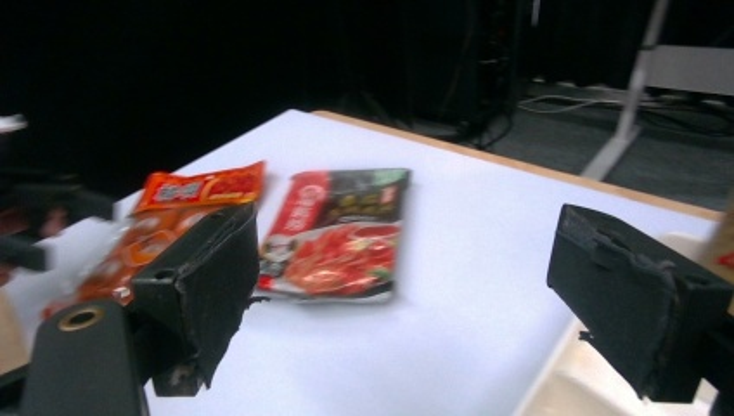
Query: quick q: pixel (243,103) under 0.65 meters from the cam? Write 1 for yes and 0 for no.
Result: 0
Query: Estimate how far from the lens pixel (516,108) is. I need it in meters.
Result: about 1.939 meters
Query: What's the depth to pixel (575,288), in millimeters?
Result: about 87 millimeters
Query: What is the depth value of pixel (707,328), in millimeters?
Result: about 62 millimeters
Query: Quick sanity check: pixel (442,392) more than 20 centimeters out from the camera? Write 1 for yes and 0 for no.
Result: 1
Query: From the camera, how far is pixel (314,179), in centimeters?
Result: about 47.3 centimeters
